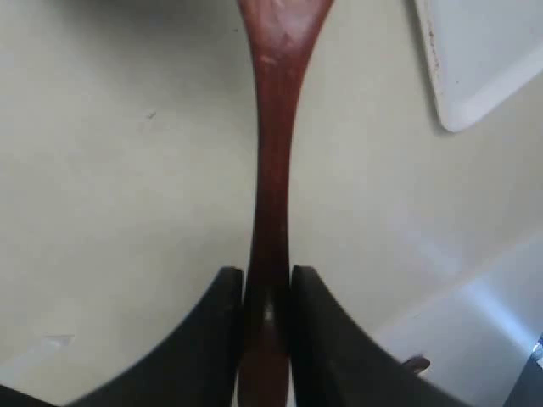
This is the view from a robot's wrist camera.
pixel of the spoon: column 273, row 170
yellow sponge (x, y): yellow sponge not visible
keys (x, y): not visible
